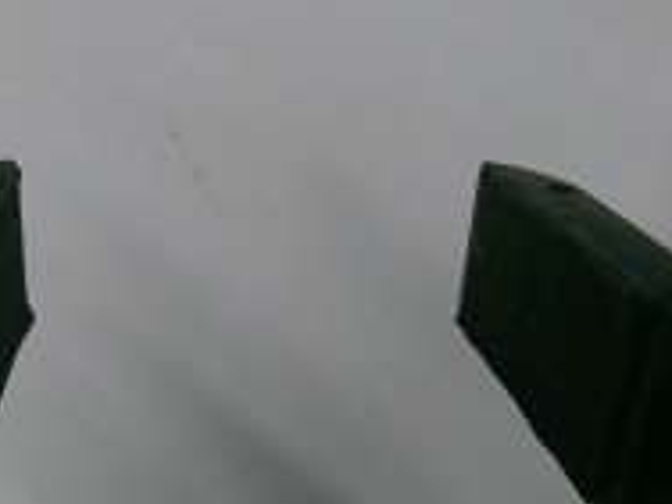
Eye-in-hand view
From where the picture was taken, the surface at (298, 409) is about 16 centimeters away.
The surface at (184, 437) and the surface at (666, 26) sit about 15 centimeters from each other.
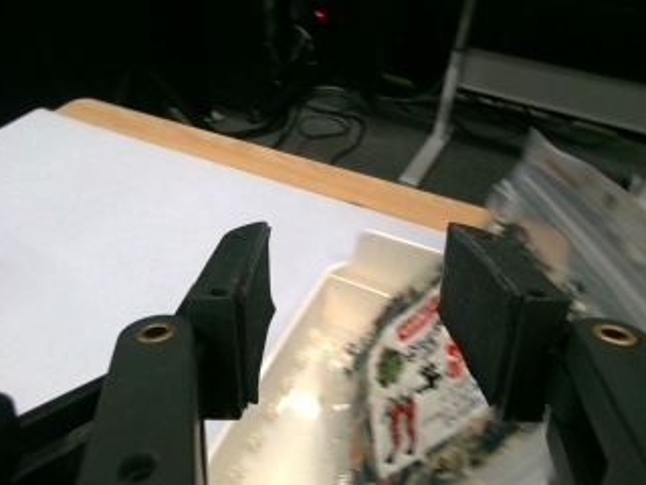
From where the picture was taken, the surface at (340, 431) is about 33 centimeters away.
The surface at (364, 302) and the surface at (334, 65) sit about 194 centimeters from each other.
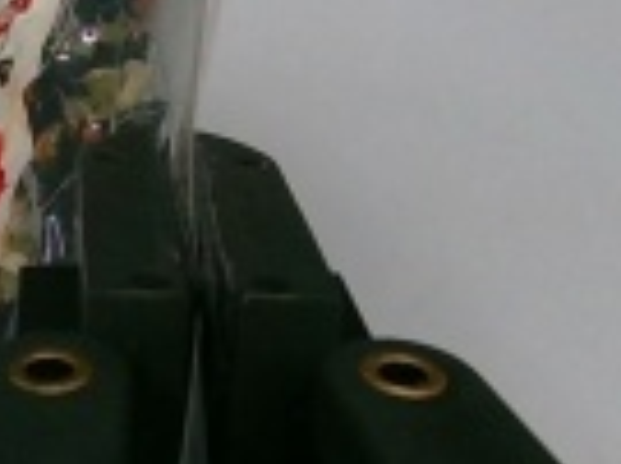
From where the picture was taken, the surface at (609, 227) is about 34 centimeters away.
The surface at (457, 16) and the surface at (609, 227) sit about 10 centimeters from each other.
